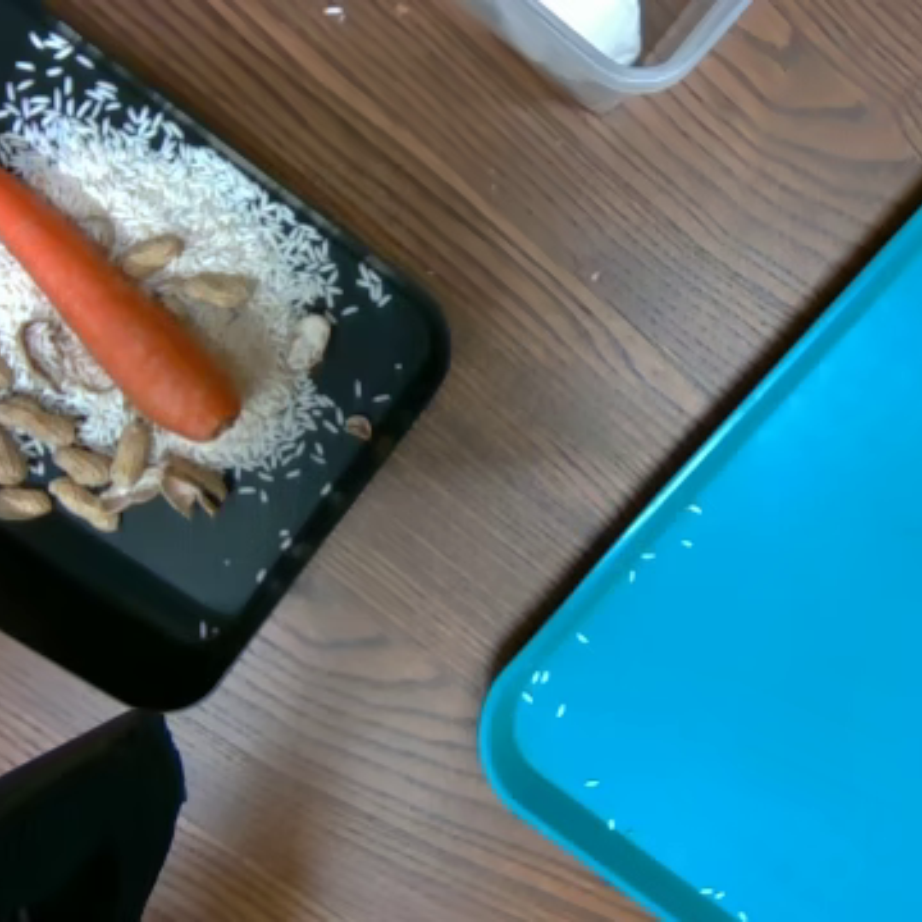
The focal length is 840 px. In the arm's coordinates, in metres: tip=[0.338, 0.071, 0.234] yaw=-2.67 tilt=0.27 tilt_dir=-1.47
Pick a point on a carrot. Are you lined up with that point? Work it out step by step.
Carrot: at (167, 372)
Where the gripper would land: (513, 428)
Offset right in the image ≈ -0.116 m
Offset up in the image ≈ 0.026 m
Image right, in the arm's axes = (cos(yaw), sin(yaw)) = (cos(-2.67), sin(-2.67)) = (-0.891, -0.454)
Image up, in the arm's axes = (-sin(yaw), cos(yaw)) = (0.454, -0.891)
Move = offset right * image right + offset up * image up = -0.116 * (-0.891, -0.454) + 0.026 * (0.454, -0.891) = (0.115, 0.029) m
Goal = tip + move = (0.338, 0.071) + (0.115, 0.029) = (0.453, 0.100) m
Distance to move = sqrt(0.115^2 + 0.029^2) = 0.119 m
Lined up (within 0.02 m)? 0.119 >= 0.02, so no
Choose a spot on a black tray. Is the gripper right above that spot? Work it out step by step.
Black tray: at (139, 603)
Where the gripper would land: (513, 428)
Offset right in the image ≈ -0.148 m
Offset up in the image ≈ -0.069 m
Image right, in the arm's axes = (cos(yaw), sin(yaw)) = (cos(-2.67), sin(-2.67)) = (-0.891, -0.454)
Image up, in the arm's axes = (-sin(yaw), cos(yaw)) = (0.454, -0.891)
Move = offset right * image right + offset up * image up = -0.148 * (-0.891, -0.454) + (-0.069) * (0.454, -0.891) = (0.101, 0.129) m
Goal = tip + move = (0.338, 0.071) + (0.101, 0.129) = (0.439, 0.200) m
Distance to move = sqrt(0.101^2 + 0.129^2) = 0.164 m
Lined up (within 0.02 m)? 0.164 >= 0.02, so no
